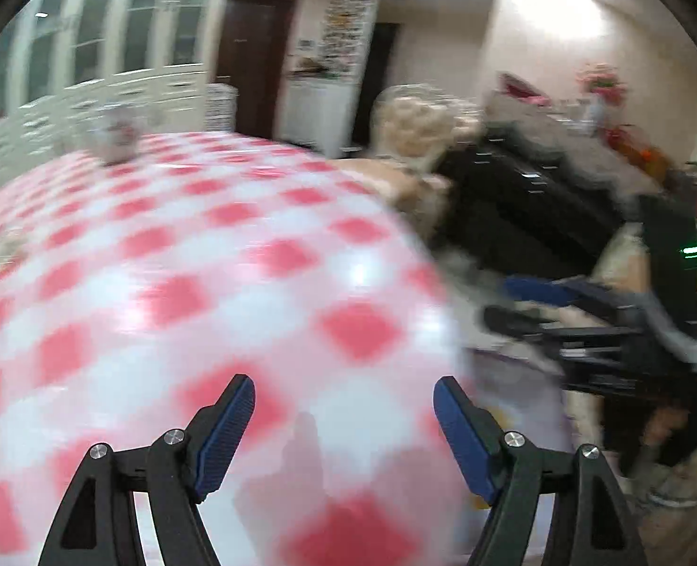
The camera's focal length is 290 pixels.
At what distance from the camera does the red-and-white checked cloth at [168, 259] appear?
approximately 0.25 m
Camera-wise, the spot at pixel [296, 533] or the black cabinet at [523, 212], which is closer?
the spot at pixel [296, 533]
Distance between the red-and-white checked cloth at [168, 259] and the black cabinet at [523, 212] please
approximately 1.82 m
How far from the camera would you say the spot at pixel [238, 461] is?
approximately 0.13 m
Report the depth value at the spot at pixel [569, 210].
approximately 1.28 m
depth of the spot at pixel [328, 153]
approximately 3.16 m
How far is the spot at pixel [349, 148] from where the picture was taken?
approximately 3.26 m
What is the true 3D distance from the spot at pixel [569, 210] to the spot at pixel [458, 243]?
approximately 0.87 m
